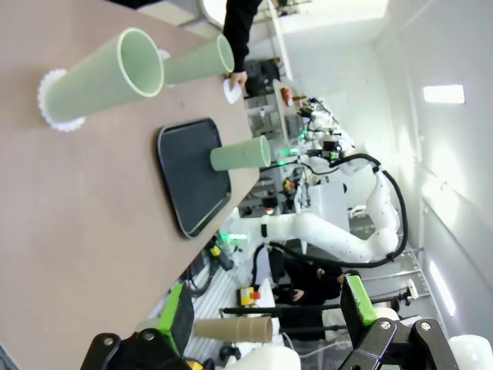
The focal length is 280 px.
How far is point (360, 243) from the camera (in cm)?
103.8
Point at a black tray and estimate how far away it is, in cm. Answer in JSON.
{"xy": [199, 190], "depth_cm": 71.9}
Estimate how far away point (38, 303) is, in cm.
26.0
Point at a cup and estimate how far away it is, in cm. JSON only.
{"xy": [250, 153], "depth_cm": 75.0}
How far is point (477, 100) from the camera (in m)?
1.943
